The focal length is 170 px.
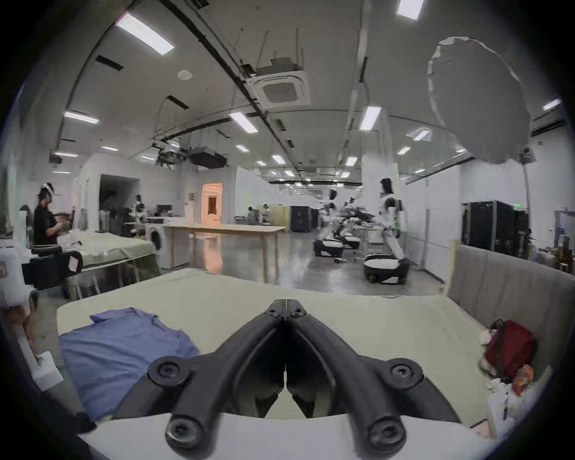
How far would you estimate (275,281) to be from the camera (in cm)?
244.6

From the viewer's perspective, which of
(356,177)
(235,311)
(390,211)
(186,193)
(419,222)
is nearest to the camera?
(235,311)

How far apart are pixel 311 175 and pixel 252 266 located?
22.179 feet

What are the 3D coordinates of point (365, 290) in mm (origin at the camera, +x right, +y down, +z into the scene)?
(1028, 800, 2014)

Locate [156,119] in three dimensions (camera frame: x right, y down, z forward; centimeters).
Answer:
(-561.8, -471.8, 477.6)

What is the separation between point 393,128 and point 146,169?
35.000 ft

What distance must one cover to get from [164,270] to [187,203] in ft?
19.022

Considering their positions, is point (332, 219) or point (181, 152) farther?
point (181, 152)

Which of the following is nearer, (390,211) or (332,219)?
(390,211)

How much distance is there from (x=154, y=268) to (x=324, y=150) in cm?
885.4

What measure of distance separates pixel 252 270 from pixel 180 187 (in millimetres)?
6490

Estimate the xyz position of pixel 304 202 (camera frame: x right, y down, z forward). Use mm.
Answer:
(809, -1339, 8210)

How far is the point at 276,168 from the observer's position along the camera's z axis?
328.59 inches

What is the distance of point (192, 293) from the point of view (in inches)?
33.76

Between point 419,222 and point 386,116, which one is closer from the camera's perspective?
point 419,222

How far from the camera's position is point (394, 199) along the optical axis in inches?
80.14

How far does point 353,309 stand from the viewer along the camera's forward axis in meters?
0.781

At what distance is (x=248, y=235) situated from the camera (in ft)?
6.297

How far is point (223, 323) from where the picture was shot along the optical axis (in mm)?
626

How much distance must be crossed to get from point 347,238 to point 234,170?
548.8 centimetres

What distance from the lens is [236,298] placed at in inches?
34.21

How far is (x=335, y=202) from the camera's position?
3.783 m

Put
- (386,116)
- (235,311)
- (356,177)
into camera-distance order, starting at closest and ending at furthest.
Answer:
(235,311)
(386,116)
(356,177)
